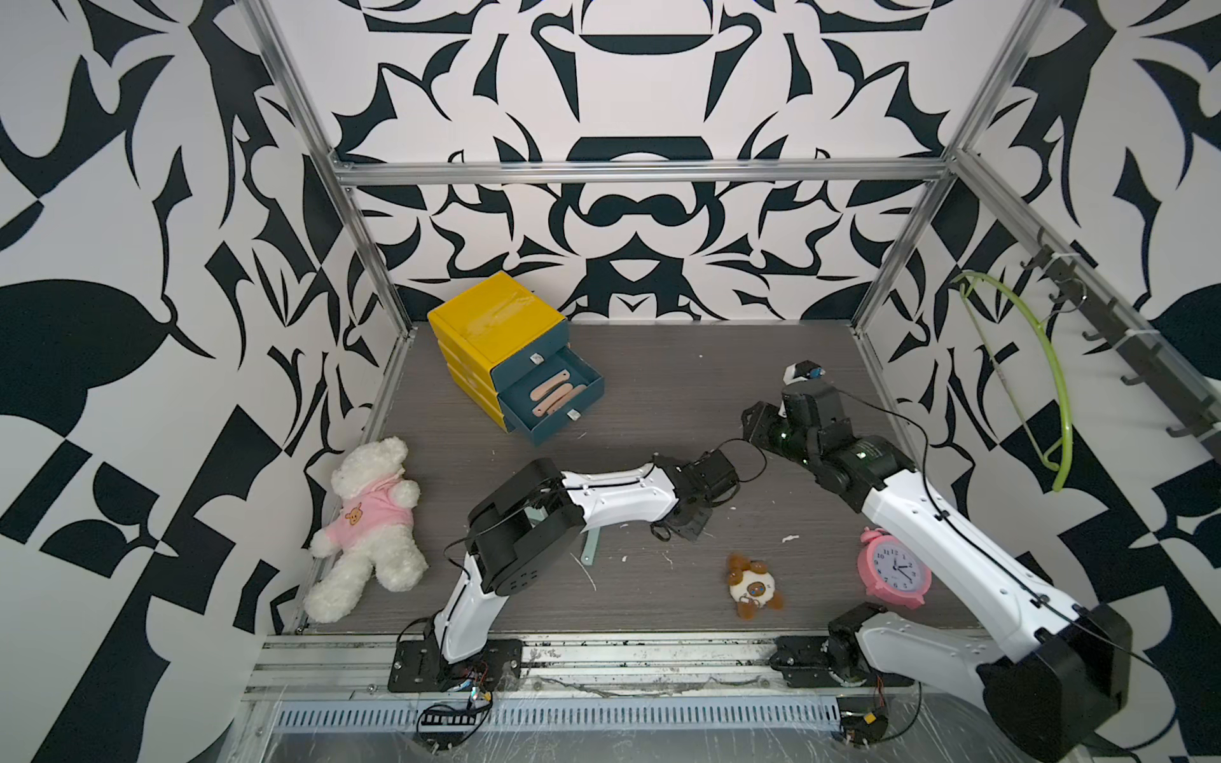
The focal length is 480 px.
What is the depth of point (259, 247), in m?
0.77
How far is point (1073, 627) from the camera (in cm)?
40.5
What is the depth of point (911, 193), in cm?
99.6
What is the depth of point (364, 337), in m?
1.09
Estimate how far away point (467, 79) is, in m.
0.83
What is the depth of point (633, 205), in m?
1.02
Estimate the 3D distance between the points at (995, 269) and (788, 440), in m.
0.54
